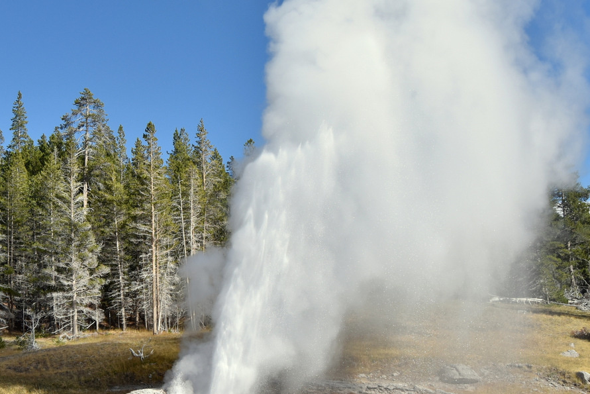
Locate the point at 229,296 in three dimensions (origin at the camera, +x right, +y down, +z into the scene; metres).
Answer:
(-3.48, 5.24, 28.65)

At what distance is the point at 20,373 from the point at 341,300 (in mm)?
22343

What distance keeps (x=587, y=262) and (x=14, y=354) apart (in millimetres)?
65413

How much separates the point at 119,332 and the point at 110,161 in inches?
805

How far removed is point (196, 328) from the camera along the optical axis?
143 feet

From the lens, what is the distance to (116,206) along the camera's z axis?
5739cm

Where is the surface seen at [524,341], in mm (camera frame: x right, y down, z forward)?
(17968, 11536, 45843)

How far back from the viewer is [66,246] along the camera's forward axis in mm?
51530

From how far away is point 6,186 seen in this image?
5805cm

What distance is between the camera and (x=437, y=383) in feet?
116

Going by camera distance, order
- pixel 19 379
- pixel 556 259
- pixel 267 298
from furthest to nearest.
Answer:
pixel 556 259 → pixel 19 379 → pixel 267 298

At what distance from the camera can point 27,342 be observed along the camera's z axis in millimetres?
46068

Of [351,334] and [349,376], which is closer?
[349,376]

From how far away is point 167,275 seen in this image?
55398 millimetres

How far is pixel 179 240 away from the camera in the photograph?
2432 inches

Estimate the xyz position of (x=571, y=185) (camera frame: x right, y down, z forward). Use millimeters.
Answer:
(32791, -1234, 70881)

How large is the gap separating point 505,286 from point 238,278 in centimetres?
4928

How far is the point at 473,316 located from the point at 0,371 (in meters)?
39.7

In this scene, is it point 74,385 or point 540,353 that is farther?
point 540,353

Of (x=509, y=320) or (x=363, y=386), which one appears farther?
(x=509, y=320)

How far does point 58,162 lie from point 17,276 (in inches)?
511

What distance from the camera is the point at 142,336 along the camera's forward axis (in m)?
47.2

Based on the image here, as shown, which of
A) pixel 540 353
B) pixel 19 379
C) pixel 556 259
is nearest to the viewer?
pixel 19 379
